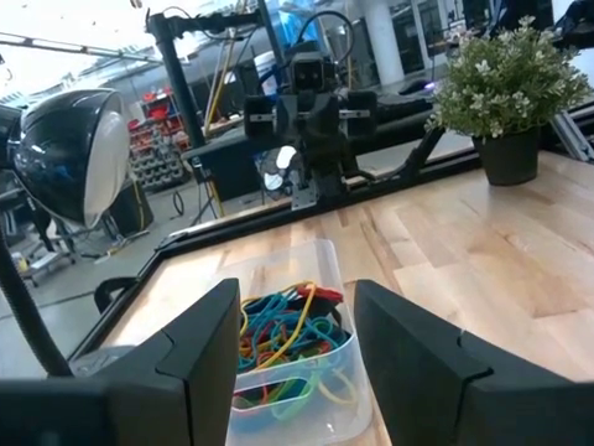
[request] how far away is the lamp near (58,143) from the camera in this shot
A) 314 mm B) 557 mm C) 1746 mm D) 986 mm
[reply] A)
[request] vertical offset, wrist-cam image, gripper line to the lamp near (58,143)
Answer in millimeters. No need to be exact.
[reply] up: 10 mm
[request] I'm aiming for the lamp near (58,143): left or right from here?
A) right B) left
[reply] B)
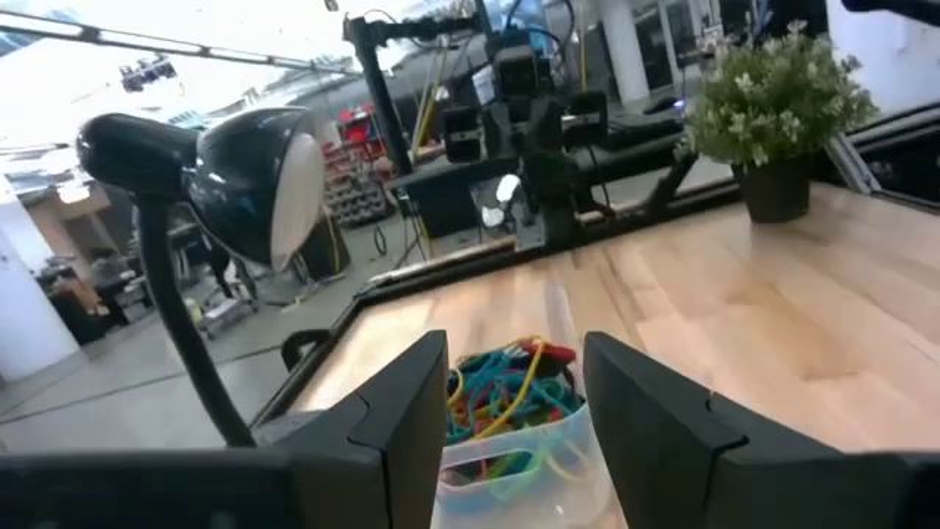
[request] how far away is the lamp near (243,171) from the camera in this shot
A) 318 mm B) 148 mm
[reply] A)
[request] vertical offset, wrist-cam image, gripper line to the lamp near (243,171)
Answer in millimeters. No need to be exact.
[reply] up: 9 mm
[request] I'm aiming for the lamp near (243,171): left or right from here?
A) right B) left
[reply] B)
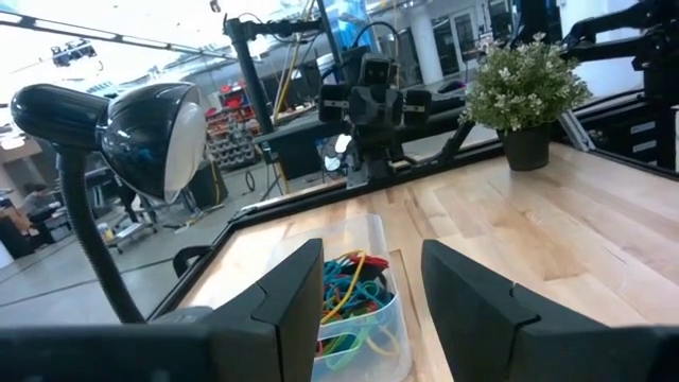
[request] how far away is the lamp near (144,128) from the camera in this shot
A) 309 mm B) 666 mm C) 143 mm D) 1435 mm
[reply] A)
[request] vertical offset, wrist-cam image, gripper line to the lamp near (144,128)
Answer in millimeters. No need to be exact.
[reply] up: 5 mm
[request] I'm aiming for the lamp near (144,128): left or right from here?
A) right B) left
[reply] B)
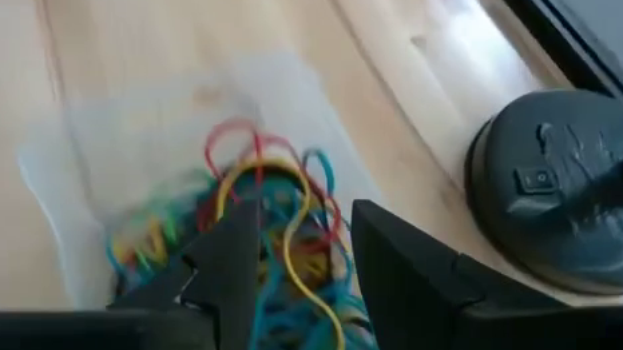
[request] how far away is the black round-based stand near (590,215) from the camera in this shot
A) 784 mm B) 240 mm C) 434 mm D) 1419 mm
[reply] B)
[request] I'm aiming for the black round-based stand near (590,215): left or right from here?
A) left B) right
[reply] B)
